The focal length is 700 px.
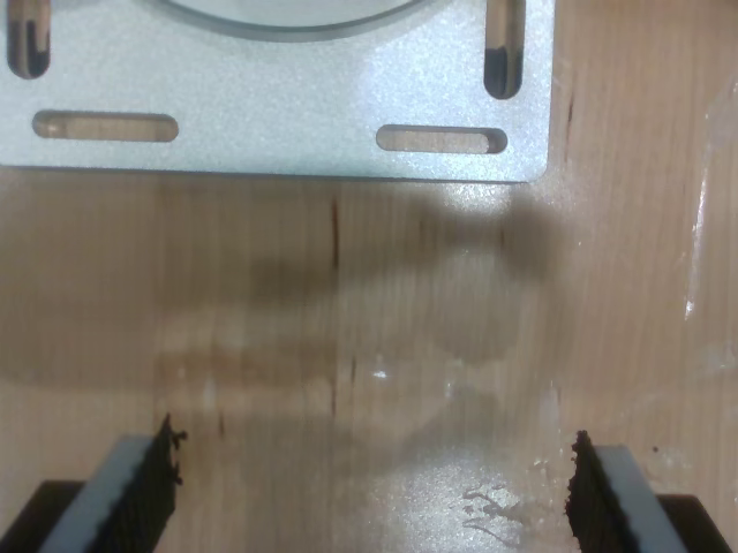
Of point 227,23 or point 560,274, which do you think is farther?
point 560,274

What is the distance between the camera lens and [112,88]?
16.1 cm

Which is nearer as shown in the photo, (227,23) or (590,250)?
(227,23)

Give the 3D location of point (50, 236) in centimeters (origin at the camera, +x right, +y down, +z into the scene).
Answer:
(-7.8, -0.9, 16.8)

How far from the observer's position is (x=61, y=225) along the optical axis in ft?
0.551

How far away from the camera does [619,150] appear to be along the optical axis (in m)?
0.178

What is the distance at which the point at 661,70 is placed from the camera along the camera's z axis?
6.95 inches

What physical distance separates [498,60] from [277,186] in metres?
0.061

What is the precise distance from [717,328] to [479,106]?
0.284ft

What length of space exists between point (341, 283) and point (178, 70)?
2.46 inches

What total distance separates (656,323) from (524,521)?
2.46 inches

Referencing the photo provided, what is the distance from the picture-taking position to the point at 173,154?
163 mm

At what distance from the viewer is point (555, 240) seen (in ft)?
0.587

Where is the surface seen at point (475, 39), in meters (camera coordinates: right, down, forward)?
(0.023, -0.055, 0.165)

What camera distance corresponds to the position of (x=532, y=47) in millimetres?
166

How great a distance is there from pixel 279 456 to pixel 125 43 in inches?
4.14

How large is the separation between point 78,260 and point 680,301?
0.496ft

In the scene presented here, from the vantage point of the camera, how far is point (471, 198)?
176 millimetres

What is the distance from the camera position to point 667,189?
18.0 centimetres

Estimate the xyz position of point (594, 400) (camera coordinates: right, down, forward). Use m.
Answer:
(0.057, 0.033, 0.184)
